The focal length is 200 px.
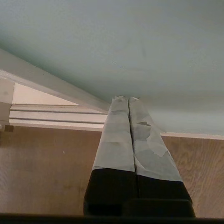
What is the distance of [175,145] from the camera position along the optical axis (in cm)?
82.2

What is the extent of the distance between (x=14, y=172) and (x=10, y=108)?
33.1 centimetres

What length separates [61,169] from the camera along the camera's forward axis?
93.9cm

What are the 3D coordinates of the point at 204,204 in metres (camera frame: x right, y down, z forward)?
(0.356, 0.358, 0.772)

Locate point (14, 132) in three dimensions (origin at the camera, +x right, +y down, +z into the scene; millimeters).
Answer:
(-524, 108, 1053)

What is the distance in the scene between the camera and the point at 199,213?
2.510 feet

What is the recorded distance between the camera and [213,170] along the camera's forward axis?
2.560 ft

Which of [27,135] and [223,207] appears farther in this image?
[27,135]

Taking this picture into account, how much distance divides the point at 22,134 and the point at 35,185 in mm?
269

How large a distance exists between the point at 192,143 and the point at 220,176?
15.9 centimetres

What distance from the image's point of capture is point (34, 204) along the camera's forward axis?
0.955m

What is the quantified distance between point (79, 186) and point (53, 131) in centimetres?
29.7

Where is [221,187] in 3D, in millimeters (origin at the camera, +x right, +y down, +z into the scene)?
(420, 292, 767)

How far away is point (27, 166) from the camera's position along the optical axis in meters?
0.999

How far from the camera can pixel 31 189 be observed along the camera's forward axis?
97.1 cm

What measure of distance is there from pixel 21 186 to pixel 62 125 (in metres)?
0.404

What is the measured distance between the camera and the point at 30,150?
1006 millimetres

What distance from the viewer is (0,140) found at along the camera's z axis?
1.076 m

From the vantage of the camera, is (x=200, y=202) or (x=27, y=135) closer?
(x=200, y=202)

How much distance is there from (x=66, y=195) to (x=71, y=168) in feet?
0.407
